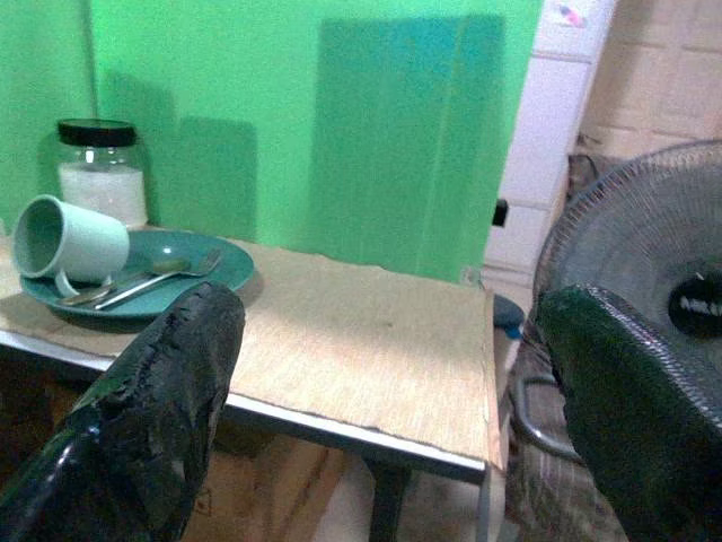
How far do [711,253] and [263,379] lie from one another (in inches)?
23.37

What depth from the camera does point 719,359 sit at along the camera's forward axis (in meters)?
0.60

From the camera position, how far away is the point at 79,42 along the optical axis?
64.2 centimetres

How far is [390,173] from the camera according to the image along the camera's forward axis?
582 millimetres

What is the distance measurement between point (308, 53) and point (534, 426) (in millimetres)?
639

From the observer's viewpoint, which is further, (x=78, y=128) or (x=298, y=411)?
(x=78, y=128)

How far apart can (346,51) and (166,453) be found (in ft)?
1.86

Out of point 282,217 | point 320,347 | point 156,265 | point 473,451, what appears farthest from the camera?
point 282,217

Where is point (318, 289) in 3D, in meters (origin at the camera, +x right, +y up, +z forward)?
(-0.049, -0.028, 0.545)

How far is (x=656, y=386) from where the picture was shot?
66 mm

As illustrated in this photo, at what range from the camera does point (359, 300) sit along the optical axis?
52.7 cm

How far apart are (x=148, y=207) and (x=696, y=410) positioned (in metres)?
0.74

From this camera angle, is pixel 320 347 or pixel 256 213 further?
pixel 256 213

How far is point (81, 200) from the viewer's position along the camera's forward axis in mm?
605

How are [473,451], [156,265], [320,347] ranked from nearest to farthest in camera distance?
[473,451], [320,347], [156,265]

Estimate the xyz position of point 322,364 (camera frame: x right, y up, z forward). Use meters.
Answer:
(-0.033, -0.086, 0.402)

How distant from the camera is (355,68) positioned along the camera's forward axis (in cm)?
55.6

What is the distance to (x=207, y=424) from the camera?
0.08 metres

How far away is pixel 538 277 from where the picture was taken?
742 millimetres

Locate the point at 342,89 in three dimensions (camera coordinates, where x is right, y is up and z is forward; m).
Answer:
(-0.021, 0.219, 0.568)

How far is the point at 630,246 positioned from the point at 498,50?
336 millimetres

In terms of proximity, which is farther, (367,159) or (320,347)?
(367,159)

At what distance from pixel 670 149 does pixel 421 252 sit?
1.226ft
